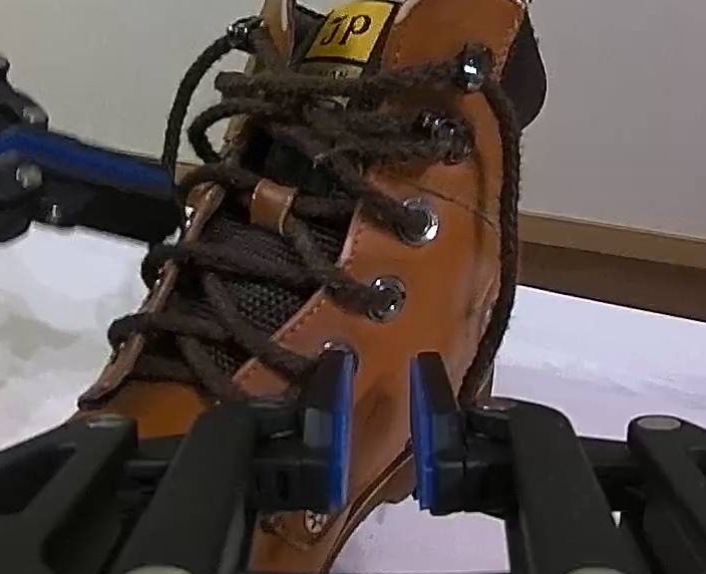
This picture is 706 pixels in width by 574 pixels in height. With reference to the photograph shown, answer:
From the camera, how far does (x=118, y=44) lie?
2035 mm

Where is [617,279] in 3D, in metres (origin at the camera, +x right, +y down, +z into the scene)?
(0.710, -0.012, 1.930)

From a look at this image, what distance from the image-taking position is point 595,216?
200.9 centimetres

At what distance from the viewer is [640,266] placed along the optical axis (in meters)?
1.990

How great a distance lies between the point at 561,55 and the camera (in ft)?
5.890

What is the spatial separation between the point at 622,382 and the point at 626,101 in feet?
5.462

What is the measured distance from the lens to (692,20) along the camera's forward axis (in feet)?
5.455

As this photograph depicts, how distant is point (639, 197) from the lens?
1949 mm

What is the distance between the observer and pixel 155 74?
6.768 ft

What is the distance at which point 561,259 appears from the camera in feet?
6.557

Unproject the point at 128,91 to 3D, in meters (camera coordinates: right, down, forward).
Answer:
(-0.674, -0.570, 2.109)

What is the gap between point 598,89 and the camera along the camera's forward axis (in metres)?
1.821

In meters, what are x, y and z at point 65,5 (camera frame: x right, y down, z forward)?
(-0.866, -0.816, 1.996)

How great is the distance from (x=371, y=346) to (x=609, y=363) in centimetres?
22.8
